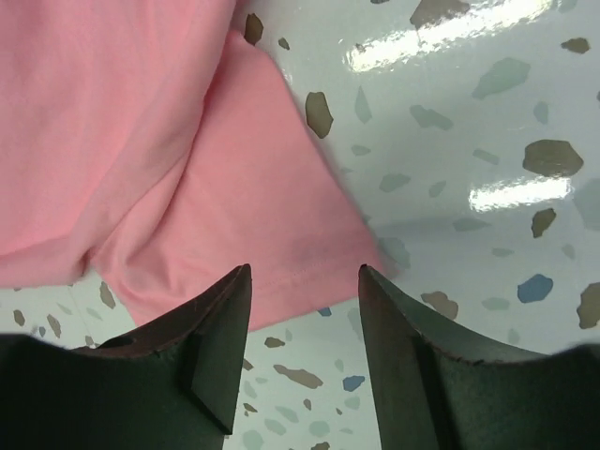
- How far off is the spot at (450, 425) from whoever took this picture, in metres? Reply in plain English.
- The spot at (450, 425) is at a depth of 0.062 m.
- Let me know the depth of the spot at (161, 310). Answer in metres. Reply in plain English.
- The range from the camera to the spot at (161, 310) is 0.242 m.
- Tell me the distance from the viewpoint to the spot at (528, 66). Answer in metres. Reply in plain English.
- The depth of the spot at (528, 66) is 0.137 m.
- What's the z-distance of the spot at (388, 433) from the camera, in metres? Reply in plain English.
- The z-distance from the camera to the spot at (388, 433) is 0.100 m.
- Let me know whether the spot at (467, 93) is farther from the camera than 0.22 m. (Y/N)
- N
- How far is the spot at (230, 352) from where the picture was taken, in metres? Reply in plain English.
- The spot at (230, 352) sits 0.112 m from the camera.
- How far is the spot at (230, 352) to the spot at (467, 93), in metres? Reply in plain English.
- The segment joining the spot at (230, 352) and the spot at (467, 93) has a length of 0.132 m.
